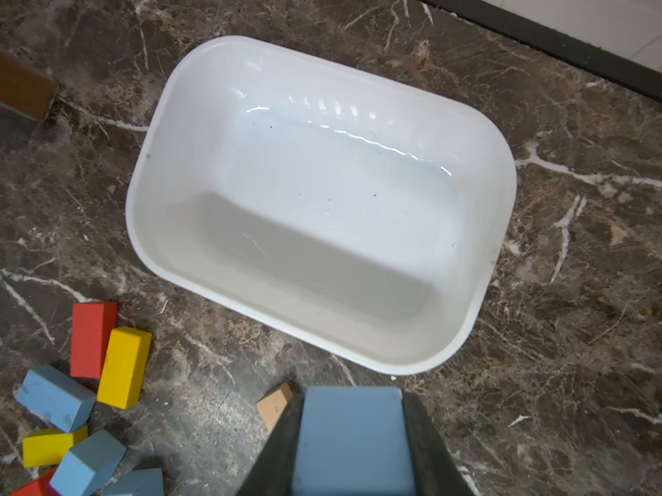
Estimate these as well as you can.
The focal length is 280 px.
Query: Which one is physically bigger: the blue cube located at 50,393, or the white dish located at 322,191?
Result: the white dish
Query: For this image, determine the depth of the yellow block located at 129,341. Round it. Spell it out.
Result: twenty-four centimetres
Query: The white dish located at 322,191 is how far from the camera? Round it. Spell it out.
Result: twenty-four centimetres
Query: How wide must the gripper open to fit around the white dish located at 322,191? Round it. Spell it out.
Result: sixteen centimetres
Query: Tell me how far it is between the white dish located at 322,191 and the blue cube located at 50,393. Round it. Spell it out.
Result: twenty-nine centimetres
